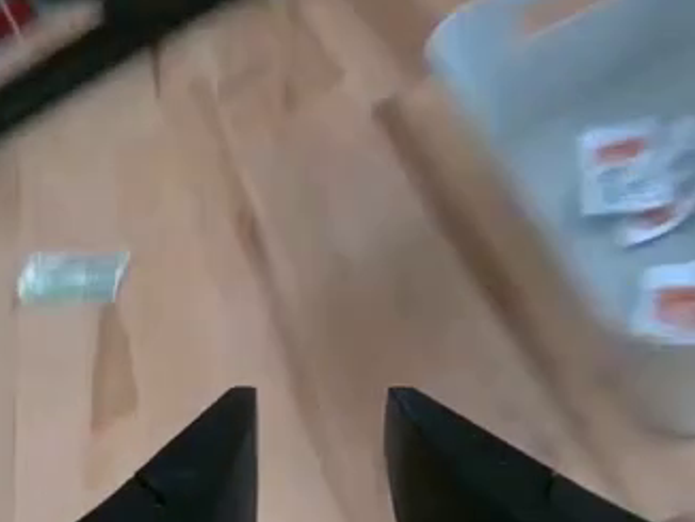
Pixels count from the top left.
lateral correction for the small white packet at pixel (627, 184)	15.0 centimeters to the right
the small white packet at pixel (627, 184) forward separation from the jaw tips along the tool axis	20.8 centimeters
